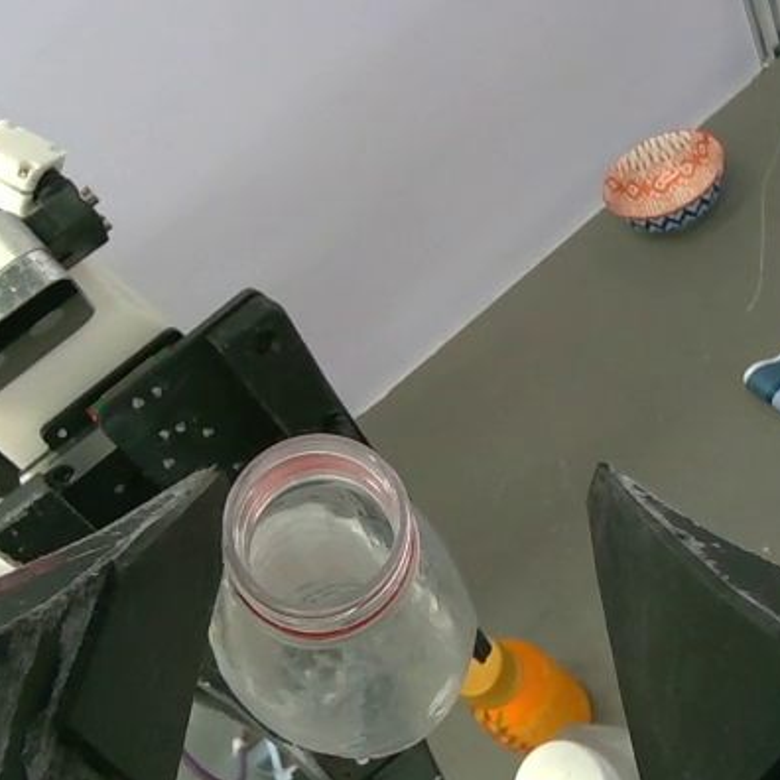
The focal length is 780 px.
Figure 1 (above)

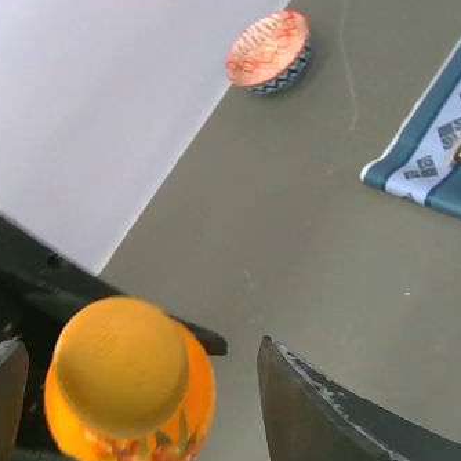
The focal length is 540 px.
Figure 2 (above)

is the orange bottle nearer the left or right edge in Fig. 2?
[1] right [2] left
[2] left
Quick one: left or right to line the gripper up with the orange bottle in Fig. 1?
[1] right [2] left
[1] right
